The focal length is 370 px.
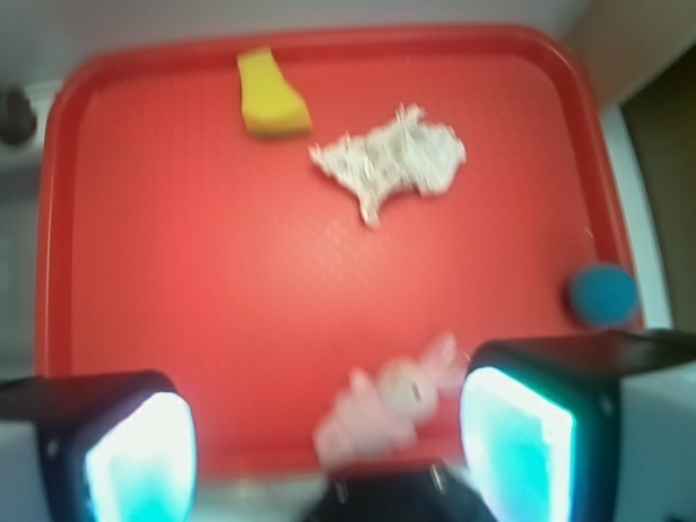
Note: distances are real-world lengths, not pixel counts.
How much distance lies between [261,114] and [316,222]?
8.0 cm

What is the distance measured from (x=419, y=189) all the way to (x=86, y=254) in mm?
238

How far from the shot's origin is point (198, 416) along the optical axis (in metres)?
0.234

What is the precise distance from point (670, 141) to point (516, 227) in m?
0.133

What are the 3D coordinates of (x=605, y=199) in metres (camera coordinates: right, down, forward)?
(0.188, -0.045, 0.269)

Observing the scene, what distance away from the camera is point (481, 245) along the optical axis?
10.48 inches

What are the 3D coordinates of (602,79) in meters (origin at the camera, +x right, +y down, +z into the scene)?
(0.191, -0.135, 0.268)

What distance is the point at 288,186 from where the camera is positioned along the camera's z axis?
0.264 meters

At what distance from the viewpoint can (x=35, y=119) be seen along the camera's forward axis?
267 mm

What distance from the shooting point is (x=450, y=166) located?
262 mm

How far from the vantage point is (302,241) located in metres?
0.258

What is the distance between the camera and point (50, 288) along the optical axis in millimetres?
232

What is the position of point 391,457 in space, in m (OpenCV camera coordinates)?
(0.027, 0.119, 0.223)

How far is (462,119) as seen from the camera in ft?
0.926

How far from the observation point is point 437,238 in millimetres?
265

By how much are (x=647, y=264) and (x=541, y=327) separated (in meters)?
0.106

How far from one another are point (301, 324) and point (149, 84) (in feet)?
0.713

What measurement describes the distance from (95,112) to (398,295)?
26.6 cm
